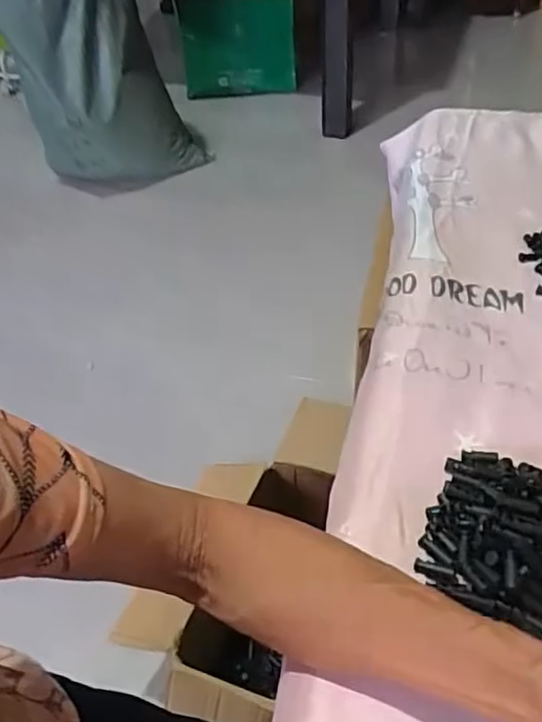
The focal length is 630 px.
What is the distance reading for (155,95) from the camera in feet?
5.18

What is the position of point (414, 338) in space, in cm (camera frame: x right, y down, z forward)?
(11.5, -1.8, 50.7)

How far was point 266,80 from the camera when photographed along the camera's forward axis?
1.93 m

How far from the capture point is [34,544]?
301mm

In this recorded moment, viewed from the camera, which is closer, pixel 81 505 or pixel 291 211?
pixel 81 505

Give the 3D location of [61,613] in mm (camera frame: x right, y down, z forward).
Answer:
(-259, 313, 771)

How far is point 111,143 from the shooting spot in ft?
5.03

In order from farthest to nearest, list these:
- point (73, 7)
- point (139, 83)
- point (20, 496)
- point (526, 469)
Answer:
1. point (139, 83)
2. point (73, 7)
3. point (526, 469)
4. point (20, 496)

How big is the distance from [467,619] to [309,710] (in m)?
0.10

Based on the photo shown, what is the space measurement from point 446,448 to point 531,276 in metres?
0.22

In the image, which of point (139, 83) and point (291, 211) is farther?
point (291, 211)

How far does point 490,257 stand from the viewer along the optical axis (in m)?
0.60

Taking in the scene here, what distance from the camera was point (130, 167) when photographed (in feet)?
5.25

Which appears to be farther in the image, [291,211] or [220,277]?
[220,277]

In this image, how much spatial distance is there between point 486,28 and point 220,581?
253.3 centimetres

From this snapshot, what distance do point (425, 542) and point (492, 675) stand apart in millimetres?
119

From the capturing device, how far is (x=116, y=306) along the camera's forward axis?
2.27m

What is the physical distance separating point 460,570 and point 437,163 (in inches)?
19.85

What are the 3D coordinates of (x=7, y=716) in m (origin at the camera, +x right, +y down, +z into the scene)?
(-0.163, 0.221, 0.385)

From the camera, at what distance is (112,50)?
1469mm

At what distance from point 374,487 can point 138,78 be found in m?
1.40

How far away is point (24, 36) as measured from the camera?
1.32m

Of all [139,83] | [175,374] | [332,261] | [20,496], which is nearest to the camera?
[20,496]
